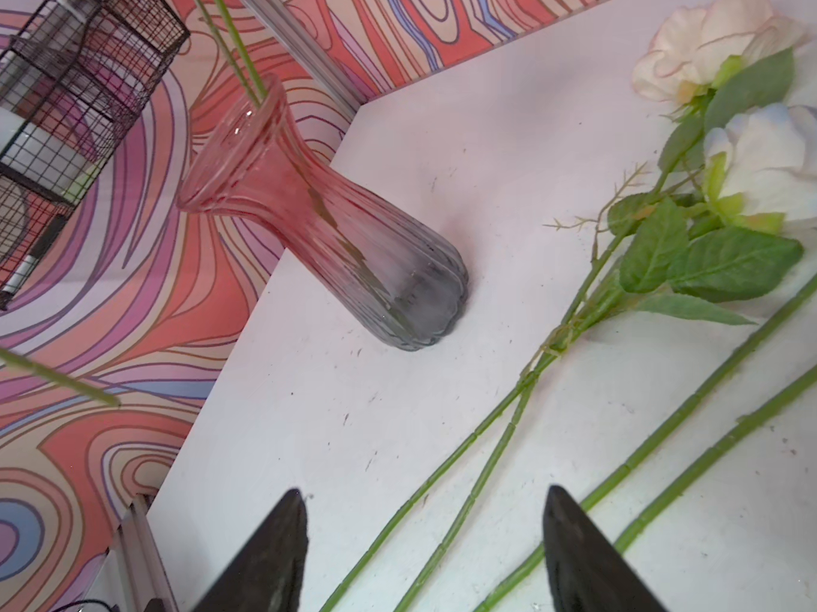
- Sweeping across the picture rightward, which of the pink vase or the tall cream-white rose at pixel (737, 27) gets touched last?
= the tall cream-white rose
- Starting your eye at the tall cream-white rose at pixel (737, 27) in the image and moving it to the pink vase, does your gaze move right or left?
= left
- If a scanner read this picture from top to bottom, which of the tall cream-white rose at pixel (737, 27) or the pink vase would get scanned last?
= the pink vase
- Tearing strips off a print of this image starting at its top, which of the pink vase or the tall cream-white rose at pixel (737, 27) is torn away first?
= the tall cream-white rose
